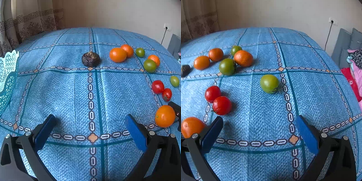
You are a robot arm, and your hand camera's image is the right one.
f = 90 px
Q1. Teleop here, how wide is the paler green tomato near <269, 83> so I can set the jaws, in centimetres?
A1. 2.8

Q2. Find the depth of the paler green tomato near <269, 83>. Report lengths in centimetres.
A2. 12.3

